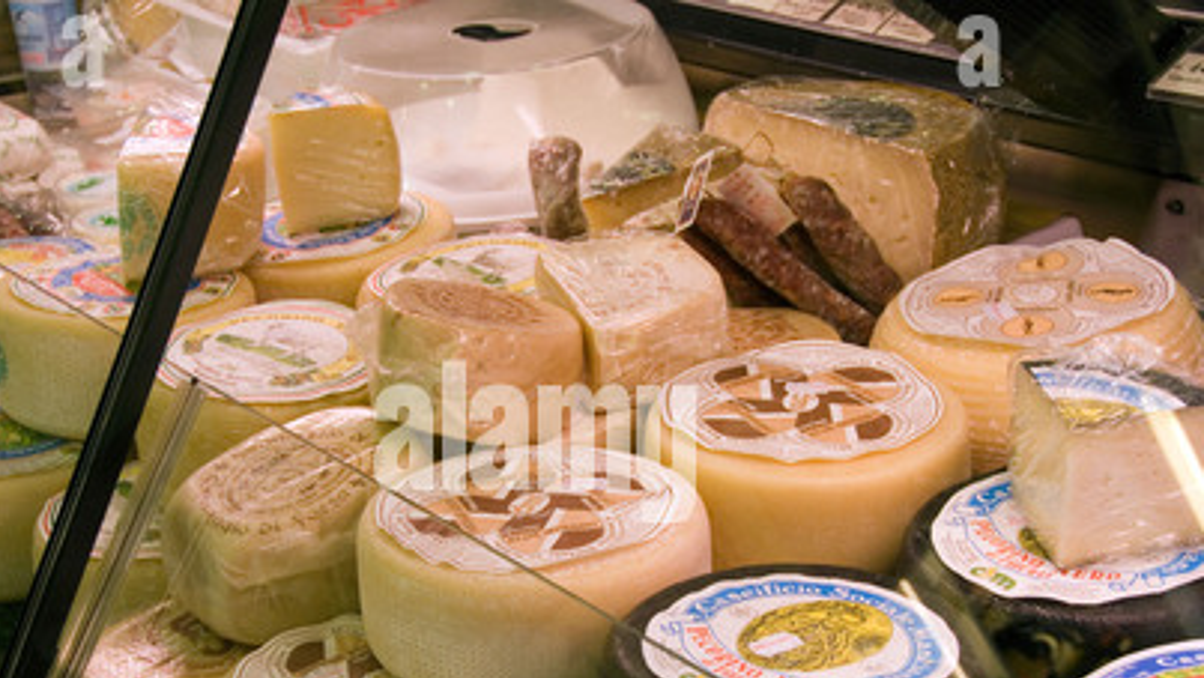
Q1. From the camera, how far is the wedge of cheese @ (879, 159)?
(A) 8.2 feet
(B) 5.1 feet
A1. B

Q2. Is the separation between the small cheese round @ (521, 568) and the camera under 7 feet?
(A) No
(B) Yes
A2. B

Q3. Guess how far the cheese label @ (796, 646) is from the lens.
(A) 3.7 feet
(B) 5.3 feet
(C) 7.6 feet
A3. A

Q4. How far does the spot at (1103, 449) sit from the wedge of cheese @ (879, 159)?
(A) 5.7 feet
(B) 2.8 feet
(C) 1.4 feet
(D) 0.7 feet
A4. C

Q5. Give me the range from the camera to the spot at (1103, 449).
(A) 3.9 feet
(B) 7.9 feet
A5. A

